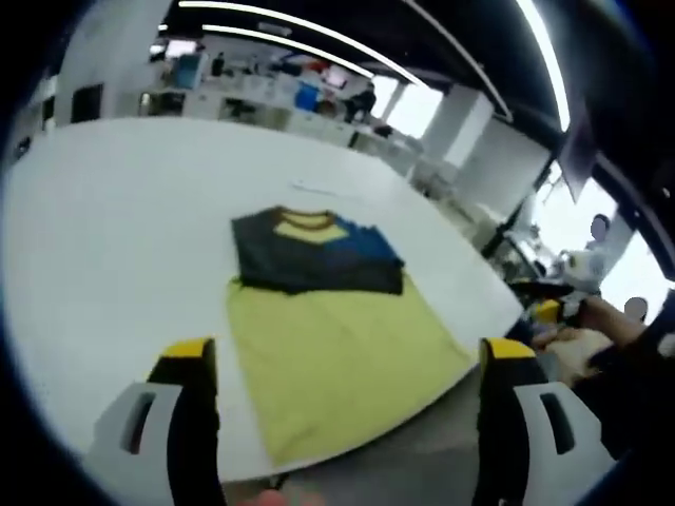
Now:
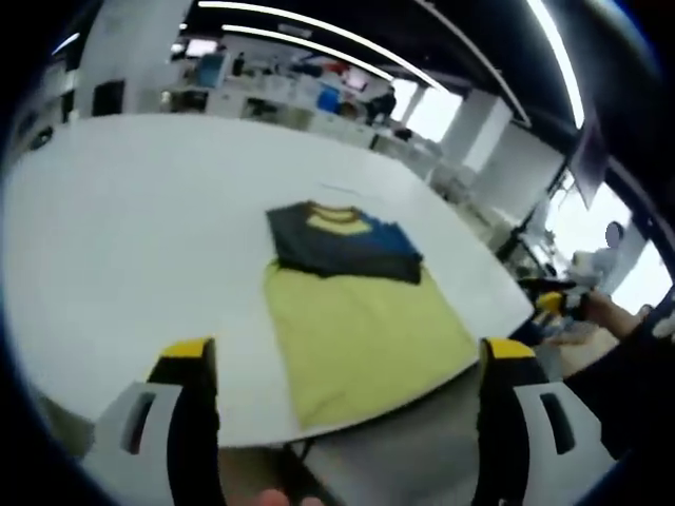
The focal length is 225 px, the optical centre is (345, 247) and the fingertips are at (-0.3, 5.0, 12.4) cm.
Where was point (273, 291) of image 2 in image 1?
[236, 312]
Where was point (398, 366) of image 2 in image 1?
[379, 389]
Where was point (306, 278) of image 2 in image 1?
[272, 297]
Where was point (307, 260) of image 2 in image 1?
[274, 276]
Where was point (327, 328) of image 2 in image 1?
[297, 353]
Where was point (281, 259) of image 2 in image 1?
[244, 277]
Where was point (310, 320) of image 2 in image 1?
[277, 345]
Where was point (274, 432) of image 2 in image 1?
[245, 468]
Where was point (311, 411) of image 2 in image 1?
[284, 444]
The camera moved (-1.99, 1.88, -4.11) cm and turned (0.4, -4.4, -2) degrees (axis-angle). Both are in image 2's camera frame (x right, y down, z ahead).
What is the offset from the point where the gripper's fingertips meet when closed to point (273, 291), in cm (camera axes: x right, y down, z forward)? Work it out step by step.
In image 1: (236, 312)
Lens distortion: too large to triangulate
Estimated depth ≈ 30.6 cm
Right of the camera ≈ -10.3 cm
Down from the camera ≈ 6.3 cm
From the fingertips = (right, down, depth) - fingertips = (-10.3, 6.3, 30.6) - (-0.3, 5.0, 12.4) = (-10.0, 1.3, 18.2) cm
Is that point where the fingertips would close? no
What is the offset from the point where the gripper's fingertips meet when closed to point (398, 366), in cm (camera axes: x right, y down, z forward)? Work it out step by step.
In image 1: (379, 389)
Lens distortion: too large to triangulate
Estimated depth ≈ 29.1 cm
Right of the camera ≈ 7.7 cm
Down from the camera ≈ 17.5 cm
From the fingertips = (right, down, depth) - fingertips = (7.7, 17.5, 29.1) - (-0.3, 5.0, 12.4) = (8.0, 12.5, 16.7) cm
Is that point where the fingertips would close? no
